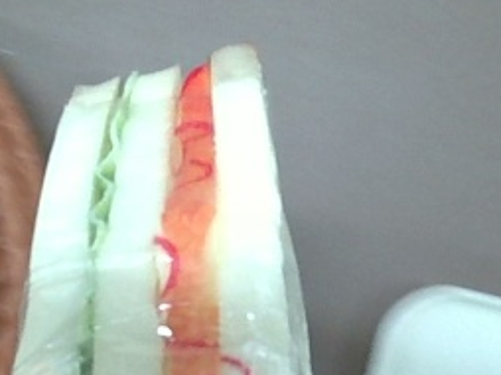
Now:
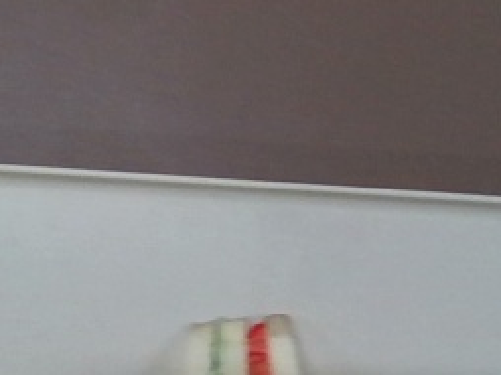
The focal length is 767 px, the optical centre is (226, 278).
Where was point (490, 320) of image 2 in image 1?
out of view
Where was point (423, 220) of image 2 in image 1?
out of view
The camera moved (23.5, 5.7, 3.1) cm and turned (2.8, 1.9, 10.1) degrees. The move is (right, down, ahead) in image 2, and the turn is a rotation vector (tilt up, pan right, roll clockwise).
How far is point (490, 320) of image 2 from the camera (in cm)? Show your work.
Same point in image 1: out of view, so can't triangulate
Estimated depth ~ 36.8 cm
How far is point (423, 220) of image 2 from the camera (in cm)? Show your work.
Same point in image 1: out of view, so can't triangulate
Estimated depth ~ 36.5 cm
